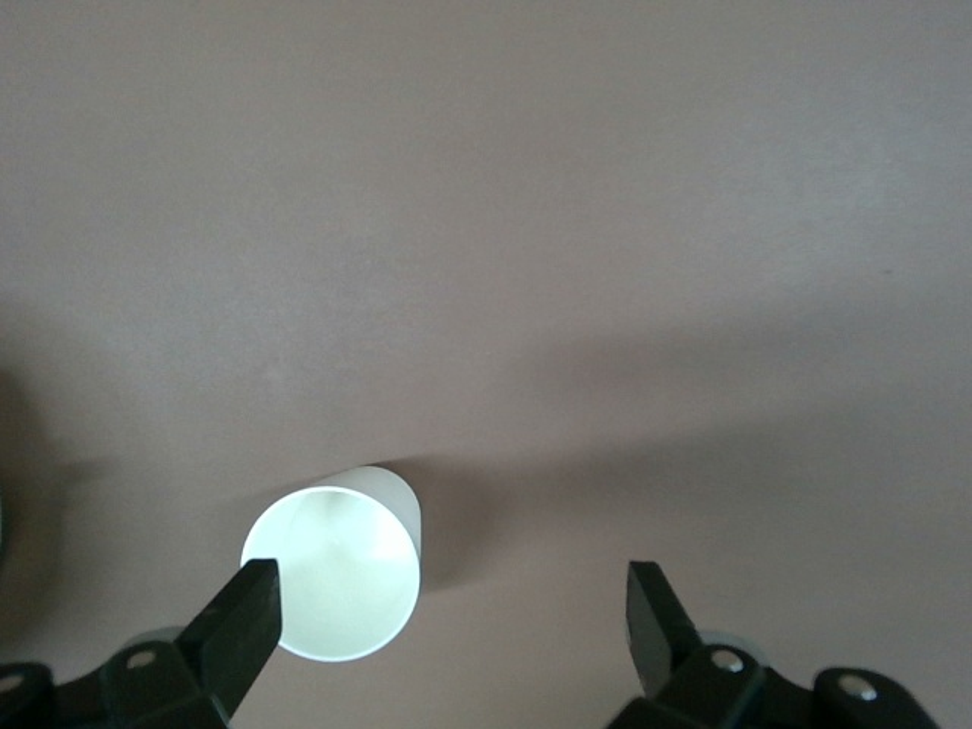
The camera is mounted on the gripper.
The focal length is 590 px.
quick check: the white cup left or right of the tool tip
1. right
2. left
2.
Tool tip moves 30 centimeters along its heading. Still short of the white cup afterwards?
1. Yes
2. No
2.
